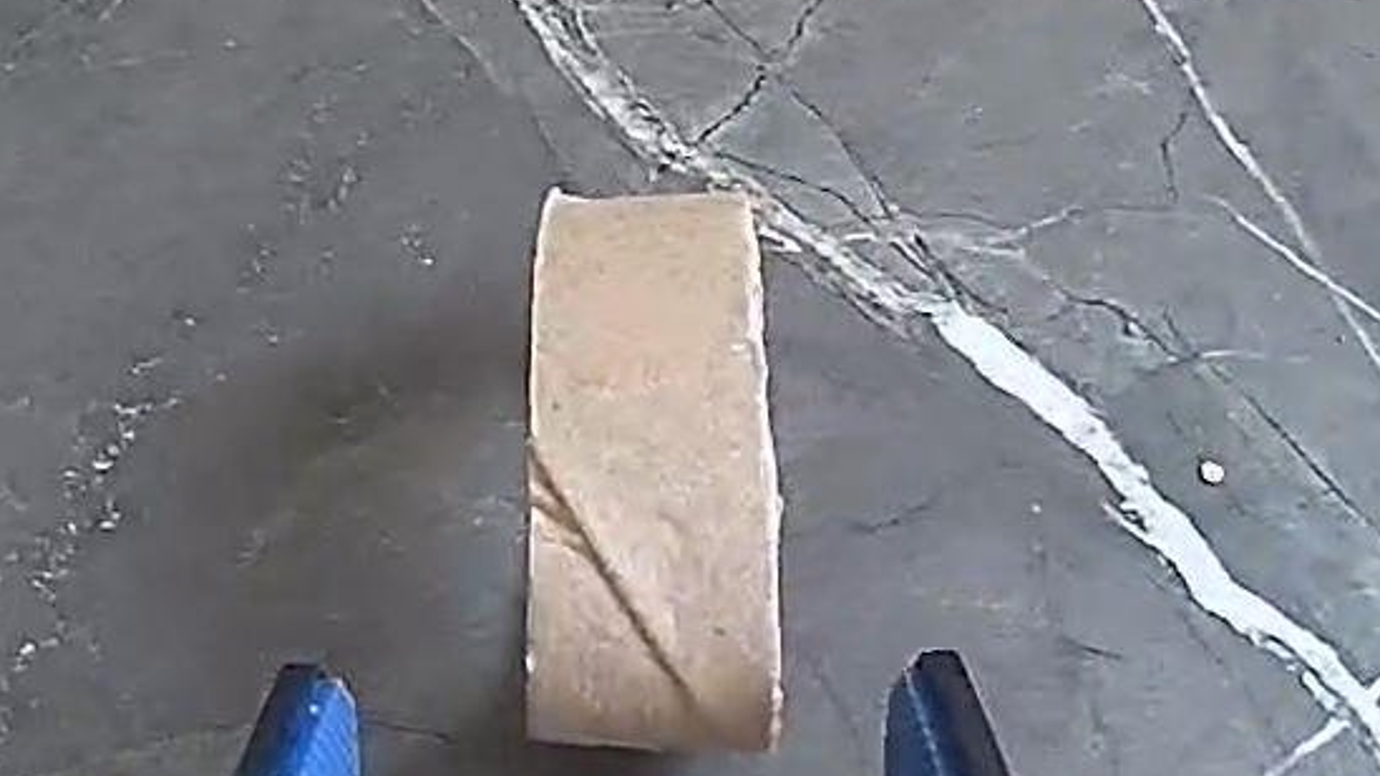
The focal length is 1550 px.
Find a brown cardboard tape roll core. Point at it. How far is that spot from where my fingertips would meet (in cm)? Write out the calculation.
Where the fingertips would meet: at (629, 716), depth ≈ 12.9 cm
Brown cardboard tape roll core: at (653, 507), depth ≈ 12.5 cm
Ahead = object depth − fingertip depth = 12.5 − 12.9 = -0.4 cm
Right of the fingertips ≈ 0.2 cm
Down from the fingertips ≈ -1.9 cm
Straight-line distance = √(ahead² + right² + down²) = √((-0.4)² + 0.2² + (-1.9)²) = 2.0 cm
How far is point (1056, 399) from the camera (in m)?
0.17
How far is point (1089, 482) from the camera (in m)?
0.17
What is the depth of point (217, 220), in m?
0.20
